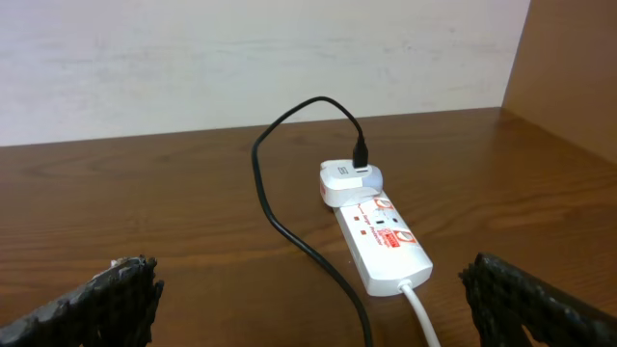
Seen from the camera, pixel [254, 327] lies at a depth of 25 centimetres.
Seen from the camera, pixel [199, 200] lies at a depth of 40 centimetres.
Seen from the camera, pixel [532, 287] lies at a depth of 7 centimetres.
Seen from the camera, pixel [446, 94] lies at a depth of 65 centimetres.
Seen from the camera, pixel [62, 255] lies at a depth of 33 centimetres.
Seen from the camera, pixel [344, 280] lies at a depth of 29 centimetres.
